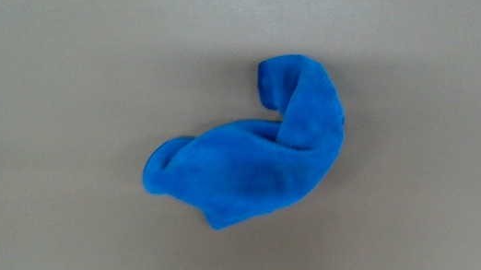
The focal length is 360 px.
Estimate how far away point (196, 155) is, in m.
0.349
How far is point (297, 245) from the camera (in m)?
0.425
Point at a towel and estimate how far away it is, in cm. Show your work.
Pixel: (246, 169)
Endpoints: (192, 204), (334, 87)
Apparent size = sqrt((334 - 192)**2 + (204 - 87)**2) = 184 px
Actual size ~ 17.9 cm
Depth = focal length * actual size / apparent size = 360 * 17.9 / 184 = 35.0 cm
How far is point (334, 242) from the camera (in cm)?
42.3
